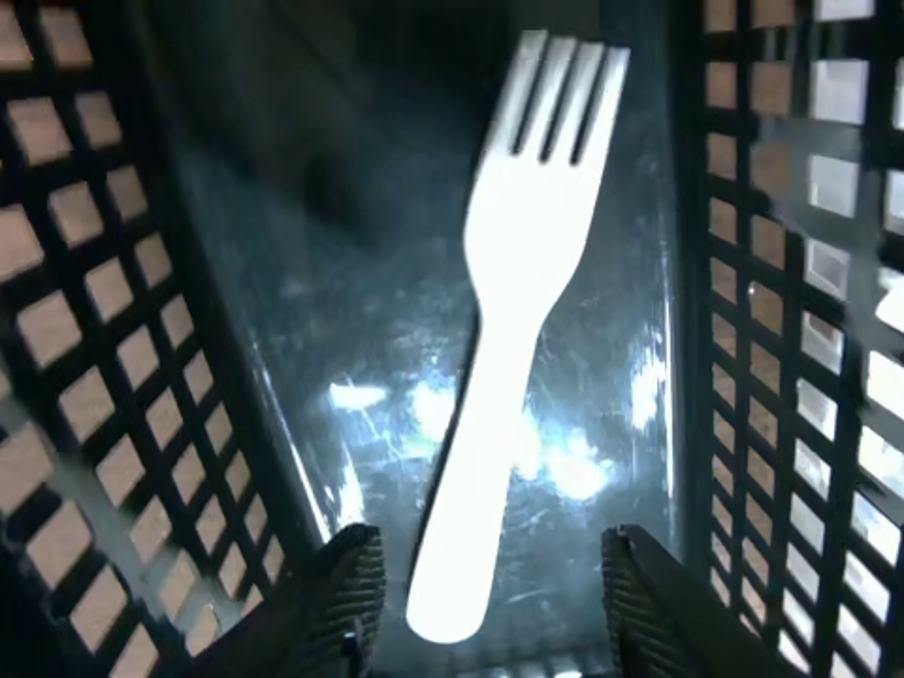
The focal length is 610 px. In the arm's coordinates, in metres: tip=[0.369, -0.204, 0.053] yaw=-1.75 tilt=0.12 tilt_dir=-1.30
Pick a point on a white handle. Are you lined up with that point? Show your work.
White handle: at (460, 547)
Spot straight below the gripper: (454, 390)
Gap right in the picture ≈ 0.002 m
Gap up in the picture ≈ -0.048 m
Picture right, in the arm's axes = (cos(yaw), sin(yaw)) = (cos(-1.75), sin(-1.75)) = (-0.178, -0.984)
Picture up, in the arm's axes = (-sin(yaw), cos(yaw)) = (0.984, -0.178)
Move = gap right × picture right + gap up × picture up = 0.002 × (-0.178, -0.984) + (-0.048) × (0.984, -0.178) = (-0.048, 0.007) m
Target = tip + move = (0.369, -0.204) + (-0.048, 0.007) = (0.321, -0.197) m
Length of the move = √((-0.048)² + 0.007²) = 0.049 m
Lined up (within 0.02 m)? 0.049 ≥ 0.02, so no
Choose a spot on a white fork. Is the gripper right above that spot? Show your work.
White fork: at (539, 172)
Spot straight below the gripper: (454, 390)
Gap right in the picture ≈ 0.017 m
Gap up in the picture ≈ 0.051 m
Picture right, in the arm's axes = (cos(yaw), sin(yaw)) = (cos(-1.75), sin(-1.75)) = (-0.178, -0.984)
Picture up, in the arm's axes = (-sin(yaw), cos(yaw)) = (0.984, -0.178)
Move = gap right × picture right + gap up × picture up = 0.017 × (-0.178, -0.984) + 0.051 × (0.984, -0.178) = (0.047, -0.026) m
Target = tip + move = (0.369, -0.204) + (0.047, -0.026) = (0.416, -0.230) m
Length of the move = √(0.047² + (-0.026)²) = 0.054 m
Lined up (within 0.02 m)? 0.054 ≥ 0.02, so no
